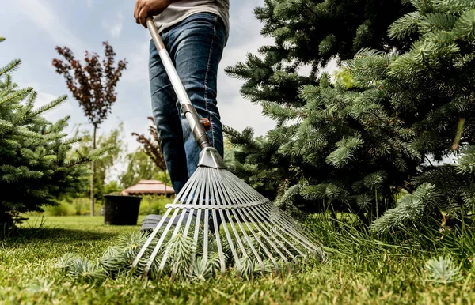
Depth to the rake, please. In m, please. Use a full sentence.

The image puts the rake at a depth of 1.29 m.

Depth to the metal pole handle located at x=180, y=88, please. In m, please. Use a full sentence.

The image puts the metal pole handle located at x=180, y=88 at a depth of 1.68 m.

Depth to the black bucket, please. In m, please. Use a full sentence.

The image puts the black bucket at a depth of 4.11 m.

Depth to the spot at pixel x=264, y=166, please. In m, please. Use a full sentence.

The image puts the spot at pixel x=264, y=166 at a depth of 2.17 m.

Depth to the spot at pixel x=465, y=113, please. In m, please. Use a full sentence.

The image puts the spot at pixel x=465, y=113 at a depth of 1.37 m.

